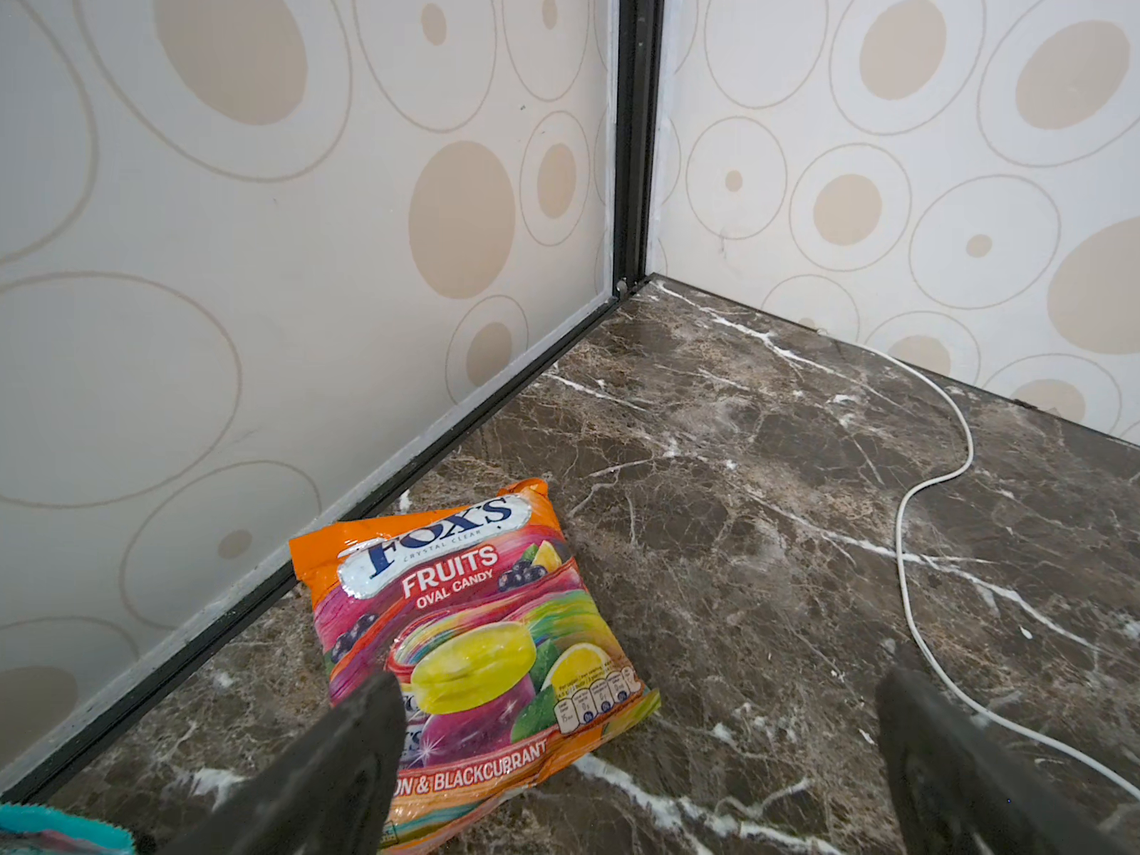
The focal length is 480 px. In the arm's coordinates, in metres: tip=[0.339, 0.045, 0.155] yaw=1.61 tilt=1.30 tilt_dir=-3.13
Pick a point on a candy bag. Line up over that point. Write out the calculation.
Candy bag: at (471, 606)
Going straight down, the gripper lands at: (597, 853)
Gap right in the image ≈ -0.064 m
Gap up in the image ≈ 0.079 m
Image right, in the arm's axes = (cos(yaw), sin(yaw)) = (cos(1.61), sin(1.61)) = (-0.039, 0.999)
Image up, in the arm's axes = (-sin(yaw), cos(yaw)) = (-0.999, -0.039)
Move = gap right · image right + gap up · image up = -0.064 · (-0.039, 0.999) + 0.079 · (-0.999, -0.039) = (-0.076, -0.067) m
Goal = tip + move = (0.339, 0.045) + (-0.076, -0.067) = (0.263, -0.022) m
Length of the move = √((-0.076)² + (-0.067)²) = 0.101 m
Lined up to begin with (within 0.02 m)? 0.101 ≥ 0.02, so no
